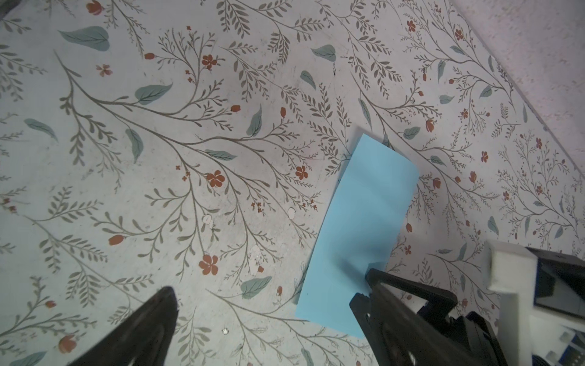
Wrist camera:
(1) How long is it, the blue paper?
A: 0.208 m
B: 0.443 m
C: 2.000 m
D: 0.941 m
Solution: A
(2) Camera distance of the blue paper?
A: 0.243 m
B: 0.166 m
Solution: A
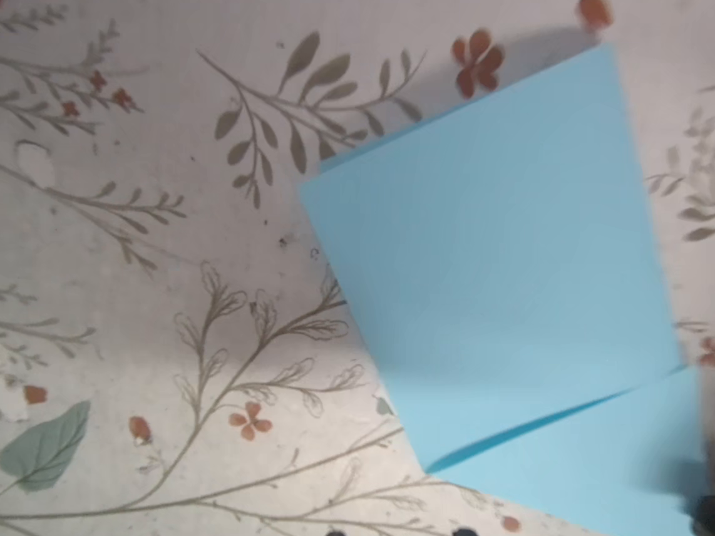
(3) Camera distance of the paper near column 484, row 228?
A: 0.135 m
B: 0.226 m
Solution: A
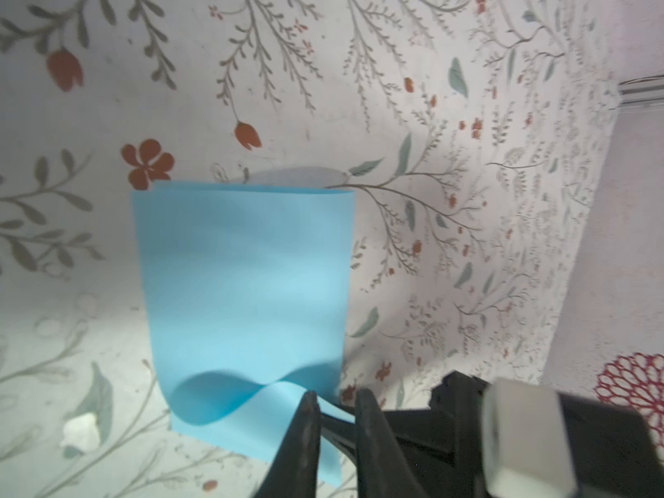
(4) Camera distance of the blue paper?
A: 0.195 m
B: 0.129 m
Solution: B
